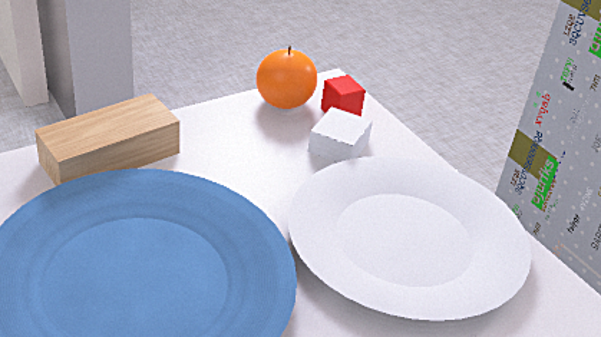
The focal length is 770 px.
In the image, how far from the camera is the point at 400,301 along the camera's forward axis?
2.046 ft

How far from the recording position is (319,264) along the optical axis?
0.643 m

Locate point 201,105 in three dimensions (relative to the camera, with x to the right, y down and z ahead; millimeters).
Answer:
(-108, -69, 831)

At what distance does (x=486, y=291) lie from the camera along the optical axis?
2.107 feet

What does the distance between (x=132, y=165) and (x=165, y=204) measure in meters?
0.069

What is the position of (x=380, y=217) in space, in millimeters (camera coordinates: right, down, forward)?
(70, 44, 711)

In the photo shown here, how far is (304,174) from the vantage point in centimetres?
75.5

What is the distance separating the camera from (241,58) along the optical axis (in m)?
2.575

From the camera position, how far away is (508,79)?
2.604 metres

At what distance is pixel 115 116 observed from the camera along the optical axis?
2.401 feet

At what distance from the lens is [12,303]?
0.574 m

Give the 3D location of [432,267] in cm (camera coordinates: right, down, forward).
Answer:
(10.8, 8.3, 66.9)

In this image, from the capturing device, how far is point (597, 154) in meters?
1.093
